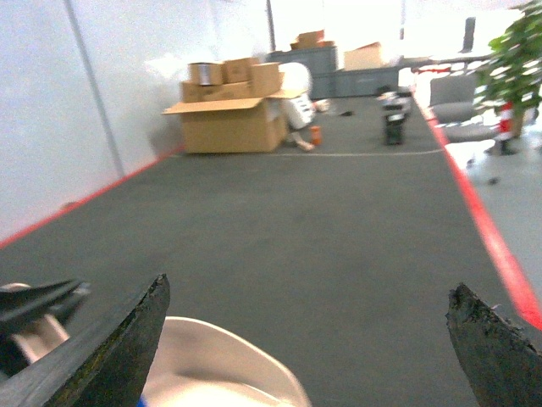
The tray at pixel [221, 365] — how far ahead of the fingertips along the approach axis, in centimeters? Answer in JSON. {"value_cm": 11.0}
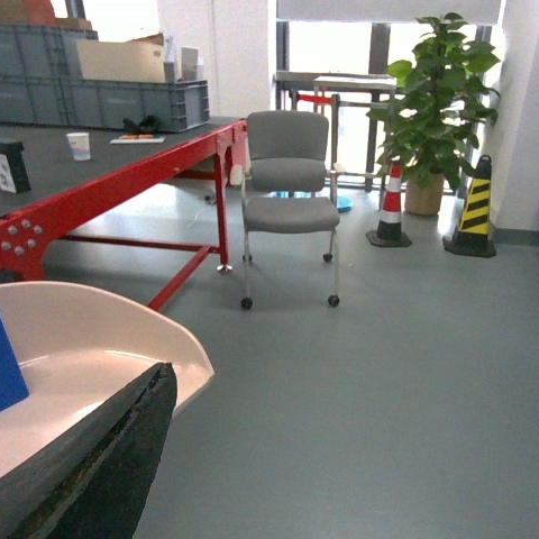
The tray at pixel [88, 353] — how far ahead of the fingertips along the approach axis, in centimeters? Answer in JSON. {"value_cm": 18.1}
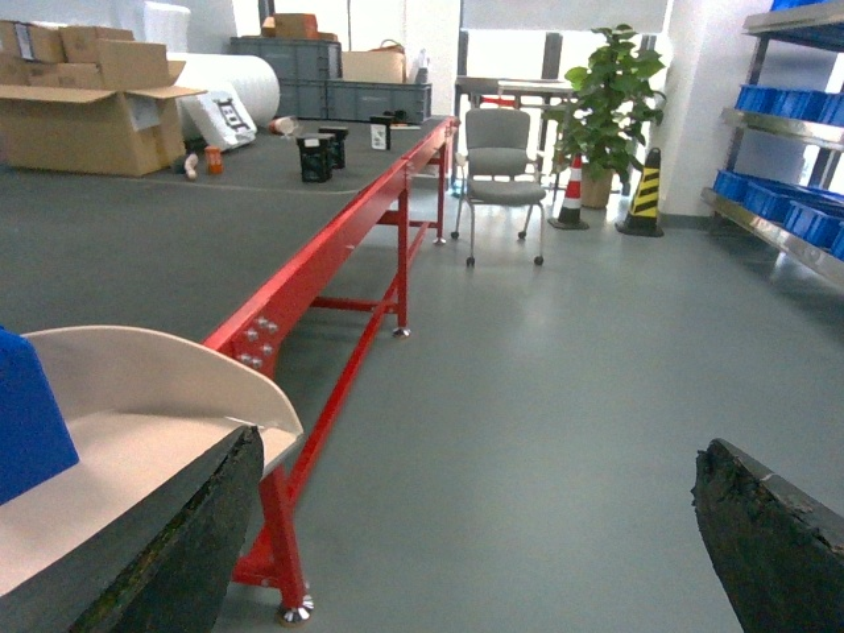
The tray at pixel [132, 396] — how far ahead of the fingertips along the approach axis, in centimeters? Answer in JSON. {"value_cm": 18.7}
